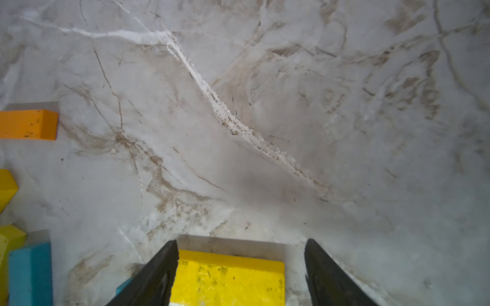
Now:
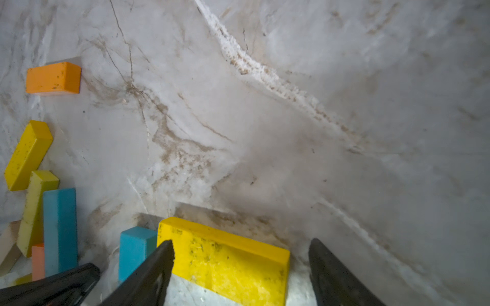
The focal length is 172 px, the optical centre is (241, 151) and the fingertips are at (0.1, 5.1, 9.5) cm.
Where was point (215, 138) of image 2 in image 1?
[211, 188]
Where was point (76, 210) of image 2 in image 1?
[51, 267]
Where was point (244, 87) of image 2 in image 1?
[235, 145]
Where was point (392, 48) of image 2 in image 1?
[343, 125]
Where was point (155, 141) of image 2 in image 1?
[149, 191]
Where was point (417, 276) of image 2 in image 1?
[372, 291]
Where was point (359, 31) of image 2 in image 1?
[321, 110]
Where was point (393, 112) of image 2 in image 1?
[347, 171]
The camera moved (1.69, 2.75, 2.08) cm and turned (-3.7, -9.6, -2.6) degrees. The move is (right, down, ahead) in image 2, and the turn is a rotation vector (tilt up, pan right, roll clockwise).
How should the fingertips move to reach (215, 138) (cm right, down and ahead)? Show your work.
Match in image 1: (211, 188)
Lens distortion: small
Corrected for the turn = (211, 188) rotated by (3.7, 9.6, 2.6) degrees = (239, 175)
Disparity in y = 175 - 138 = 37 px
Pixels from centre = 175 - 151 = 24 px
Depth = (focal length * move down - pixels from centre * move ahead) / disparity = (172 * 2.75 - 24 * 2.08) / 37 = (473 - 49.92) / 37 = 423.08 / 37 = 11.4 cm
Right of the camera = (x - centre x) * depth / focal length = (215 - 241) * 11.4 / 172 = -1.7 cm
Down from the camera = (y - centre y) * depth / focal length = (138 - 151) * 11.4 / 172 = -0.9 cm
From the fingertips = (right, down, depth) - fingertips = (-1.7, -0.9, 11.4) - (0.1, 5.1, 9.5) = (-1.8, -6.0, 1.9) cm
Is that point where the fingertips would close? no
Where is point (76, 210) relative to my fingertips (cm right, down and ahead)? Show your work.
Match in image 1: (51, 267)
Lens distortion: small
Corrected for the turn = (51, 267) rotated by (3.7, 9.6, 2.6) degrees = (107, 230)
Disparity in x = 107 - 76 = 31 px
Pixels from centre = 107 - 241 = -134 px
Depth = (focal length * move right - pixels from centre * move ahead) / disparity = (172 * 1.69 - (-134) * 2.08) / 31 = (290.68 - (-278.72)) / 31 = 569.4 / 31 = 18.4 cm
Right of the camera ~ -17.8 cm
Down from the camera ~ 5.9 cm
From the fingertips = (right, down, depth) - fingertips = (-17.8, 5.9, 18.4) - (0.1, 5.1, 9.5) = (-17.9, 0.8, 8.9) cm
Is that point where the fingertips would close? no
